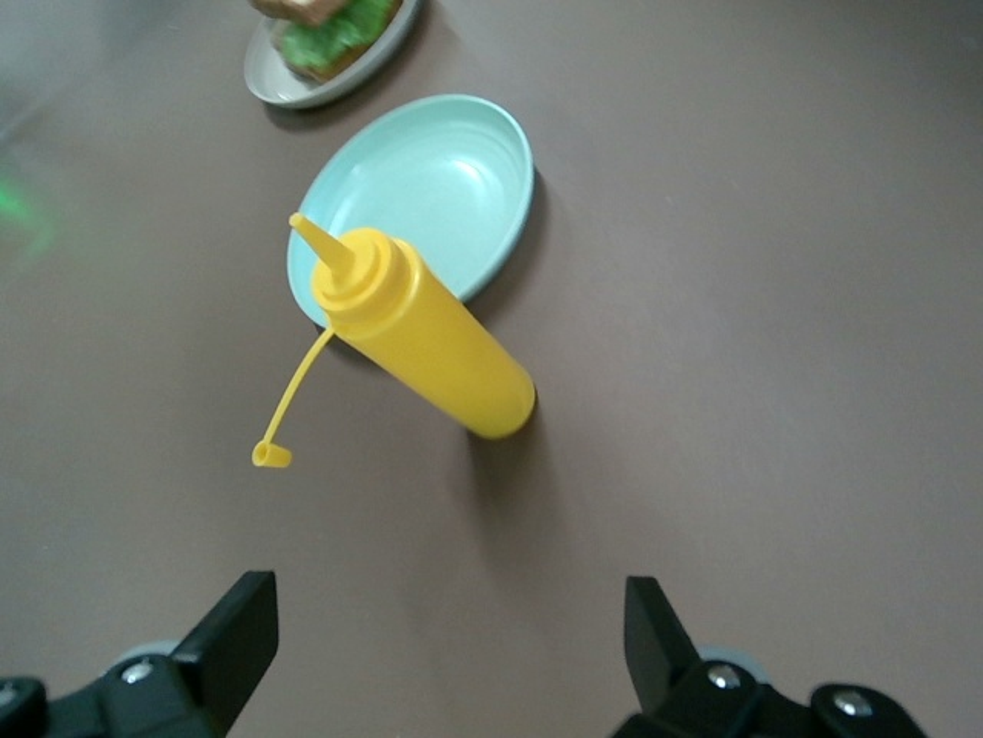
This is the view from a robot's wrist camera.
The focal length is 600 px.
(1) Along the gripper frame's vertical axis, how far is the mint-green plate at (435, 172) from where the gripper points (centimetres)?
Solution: up 17.5 cm
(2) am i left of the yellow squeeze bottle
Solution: no
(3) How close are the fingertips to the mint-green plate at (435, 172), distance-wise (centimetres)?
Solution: 35.2 cm
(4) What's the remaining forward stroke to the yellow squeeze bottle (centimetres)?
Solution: 7.2 cm
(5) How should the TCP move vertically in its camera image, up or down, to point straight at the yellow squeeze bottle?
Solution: up
